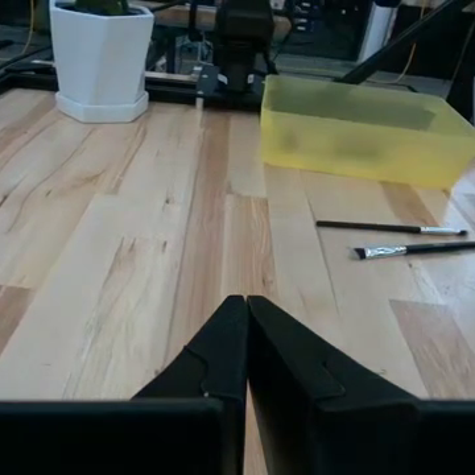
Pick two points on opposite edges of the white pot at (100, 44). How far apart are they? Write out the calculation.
Real span ≈ 11.7 cm
Edges: (56, 60), (144, 66)
Span in the image = √((144 - 56)² + (66 - 60)²) = 88 px
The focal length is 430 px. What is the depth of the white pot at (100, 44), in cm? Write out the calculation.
Depth = focal length · real span / span in the image = 430 · 11.7 / 88 = 57.2 cm
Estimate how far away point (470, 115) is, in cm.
66.3
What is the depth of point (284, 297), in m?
0.326
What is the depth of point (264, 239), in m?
0.390
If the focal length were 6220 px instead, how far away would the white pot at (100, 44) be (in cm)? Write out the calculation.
Depth = focal length · real span / span in the image = 6220 · 11.7 / 88 = 827.0 cm
